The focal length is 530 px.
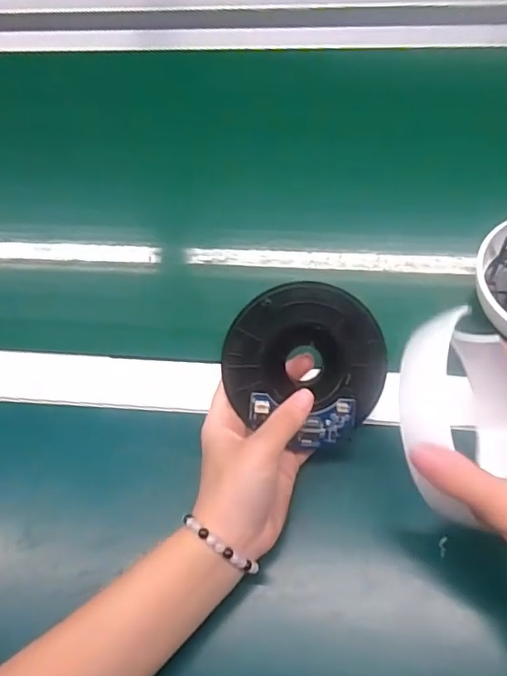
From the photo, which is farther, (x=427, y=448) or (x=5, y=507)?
(x=5, y=507)

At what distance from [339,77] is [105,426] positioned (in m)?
0.896

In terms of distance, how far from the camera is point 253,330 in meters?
0.337

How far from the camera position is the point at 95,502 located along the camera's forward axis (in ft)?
1.183

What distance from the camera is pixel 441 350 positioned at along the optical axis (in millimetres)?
256

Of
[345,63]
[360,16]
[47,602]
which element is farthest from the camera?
[345,63]

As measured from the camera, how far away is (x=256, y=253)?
1.524ft

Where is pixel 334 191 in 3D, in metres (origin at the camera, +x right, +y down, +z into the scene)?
(0.181, -0.318, 1.163)

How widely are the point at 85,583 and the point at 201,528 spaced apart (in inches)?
3.93

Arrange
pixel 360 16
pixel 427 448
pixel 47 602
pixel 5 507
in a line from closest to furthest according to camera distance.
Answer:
pixel 427 448, pixel 47 602, pixel 5 507, pixel 360 16

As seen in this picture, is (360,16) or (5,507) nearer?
(5,507)

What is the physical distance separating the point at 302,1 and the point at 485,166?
45.0 centimetres

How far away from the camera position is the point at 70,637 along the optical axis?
27.9cm

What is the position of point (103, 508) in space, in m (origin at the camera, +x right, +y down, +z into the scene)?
(-0.098, 0.113, 0.358)

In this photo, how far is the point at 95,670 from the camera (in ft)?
0.899

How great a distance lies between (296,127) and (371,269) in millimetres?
755

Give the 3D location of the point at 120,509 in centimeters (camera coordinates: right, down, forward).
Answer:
(-8.6, 11.4, 35.7)

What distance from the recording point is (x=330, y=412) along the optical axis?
33.4 centimetres

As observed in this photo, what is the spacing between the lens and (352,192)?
45.45 inches

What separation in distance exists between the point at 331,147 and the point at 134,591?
101.0 centimetres

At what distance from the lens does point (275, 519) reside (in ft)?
1.032

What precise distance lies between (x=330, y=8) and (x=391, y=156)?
337mm
